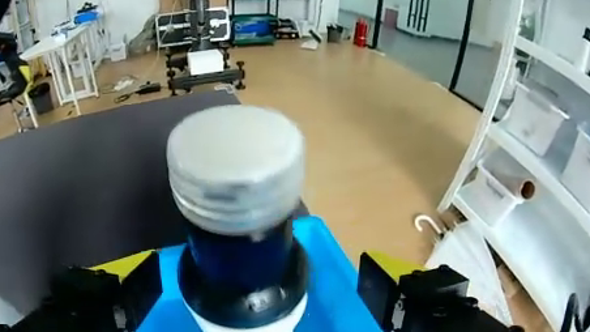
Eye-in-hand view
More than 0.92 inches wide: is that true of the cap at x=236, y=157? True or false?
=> true
